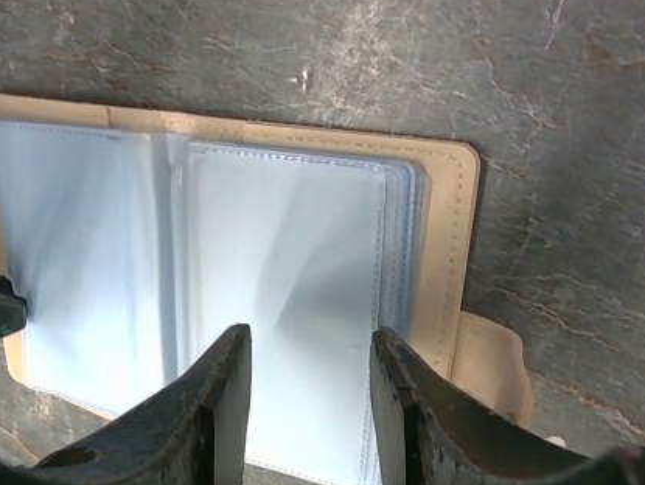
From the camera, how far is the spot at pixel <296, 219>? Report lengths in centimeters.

Approximately 15.7 centimeters.

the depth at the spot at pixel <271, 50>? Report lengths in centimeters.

Roughly 15.2 centimeters.

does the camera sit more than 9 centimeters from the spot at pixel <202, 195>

yes

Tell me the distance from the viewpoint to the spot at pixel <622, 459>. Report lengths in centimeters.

It's about 3.4 centimeters away.

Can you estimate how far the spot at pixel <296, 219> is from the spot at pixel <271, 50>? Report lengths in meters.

That's roughly 0.042 meters.

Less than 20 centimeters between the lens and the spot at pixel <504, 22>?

yes

